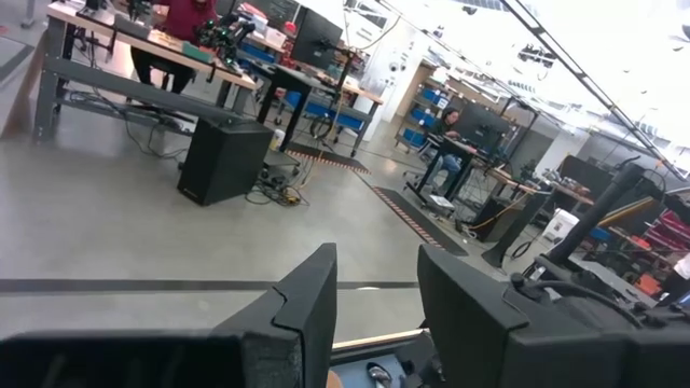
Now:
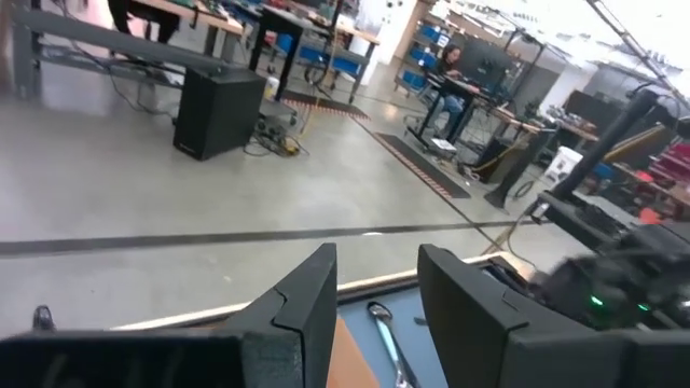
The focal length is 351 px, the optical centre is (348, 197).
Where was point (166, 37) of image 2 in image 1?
[180, 87]
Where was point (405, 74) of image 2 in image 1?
[406, 132]
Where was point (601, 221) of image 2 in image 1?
[597, 287]
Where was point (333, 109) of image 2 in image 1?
[335, 162]
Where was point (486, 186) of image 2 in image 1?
[484, 245]
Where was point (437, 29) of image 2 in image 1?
[437, 92]
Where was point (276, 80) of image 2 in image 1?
[282, 132]
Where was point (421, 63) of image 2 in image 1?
[421, 122]
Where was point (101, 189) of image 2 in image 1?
[101, 229]
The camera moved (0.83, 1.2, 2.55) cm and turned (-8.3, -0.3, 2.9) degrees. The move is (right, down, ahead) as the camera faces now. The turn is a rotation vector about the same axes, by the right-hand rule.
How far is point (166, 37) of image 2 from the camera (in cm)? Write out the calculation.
Match in image 1: (180, 87)
Lens distortion: small
Without the rotation = (180, 87) rotated by (8.3, 0.3, -2.9) degrees = (166, 38)
Disparity in y = 38 - 37 = 1 px, too small to triangulate
Depth ~ 261.3 cm
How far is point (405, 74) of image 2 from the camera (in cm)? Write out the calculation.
Match in image 1: (406, 132)
Lens distortion: small
Without the rotation = (406, 132) rotated by (8.3, 0.3, -2.9) degrees = (405, 74)
Disparity in x = 405 - 405 = 0 px, too small to triangulate
Depth ~ 582.5 cm
